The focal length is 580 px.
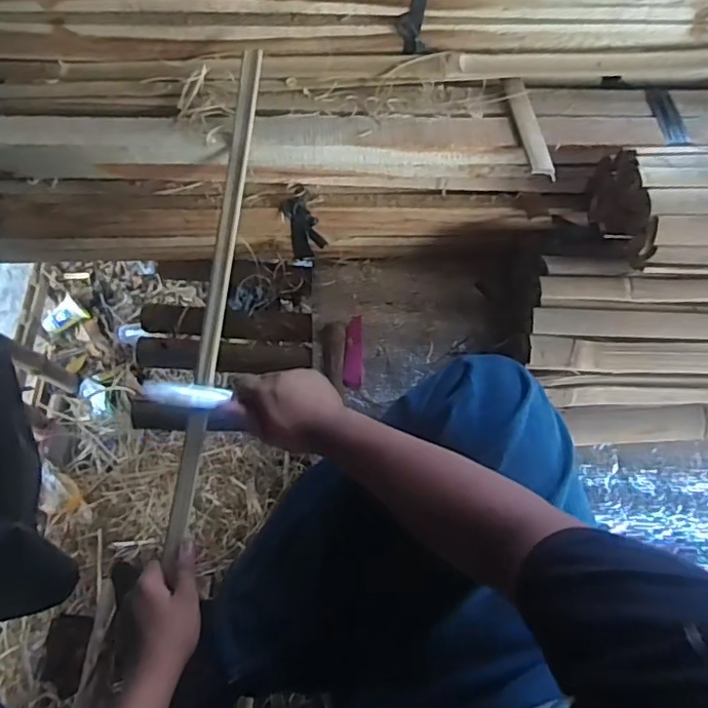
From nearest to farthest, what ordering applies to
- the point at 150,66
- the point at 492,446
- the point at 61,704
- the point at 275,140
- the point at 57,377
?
the point at 492,446
the point at 275,140
the point at 150,66
the point at 61,704
the point at 57,377

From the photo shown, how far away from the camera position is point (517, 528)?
43.2cm

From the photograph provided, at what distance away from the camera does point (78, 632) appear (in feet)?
3.112

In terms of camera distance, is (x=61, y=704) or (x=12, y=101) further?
(x=61, y=704)

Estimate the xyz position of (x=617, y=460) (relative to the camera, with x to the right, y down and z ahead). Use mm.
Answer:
(318, 128, 704)

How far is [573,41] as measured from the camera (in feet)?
2.345

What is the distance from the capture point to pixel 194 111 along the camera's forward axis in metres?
0.661

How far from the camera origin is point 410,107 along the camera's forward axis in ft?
2.287

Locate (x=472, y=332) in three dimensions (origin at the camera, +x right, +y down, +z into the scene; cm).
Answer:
(15.5, -2.8, 76.4)

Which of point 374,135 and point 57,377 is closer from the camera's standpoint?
point 374,135

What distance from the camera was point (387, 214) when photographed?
0.733 metres

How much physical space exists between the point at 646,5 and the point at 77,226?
0.732m

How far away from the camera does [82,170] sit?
2.254ft

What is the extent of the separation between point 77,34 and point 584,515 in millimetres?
771

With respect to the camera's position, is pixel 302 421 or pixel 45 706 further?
pixel 45 706

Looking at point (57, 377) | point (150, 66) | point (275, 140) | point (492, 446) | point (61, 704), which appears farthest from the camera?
point (57, 377)

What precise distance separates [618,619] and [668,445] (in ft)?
1.563

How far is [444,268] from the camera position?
81.4 cm

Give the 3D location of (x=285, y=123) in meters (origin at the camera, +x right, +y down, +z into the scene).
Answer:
(-0.078, -0.264, 0.666)

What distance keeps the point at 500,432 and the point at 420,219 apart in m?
0.315

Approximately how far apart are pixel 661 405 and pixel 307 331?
0.446 metres

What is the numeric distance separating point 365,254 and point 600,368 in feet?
1.085

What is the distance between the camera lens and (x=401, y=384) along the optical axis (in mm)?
740
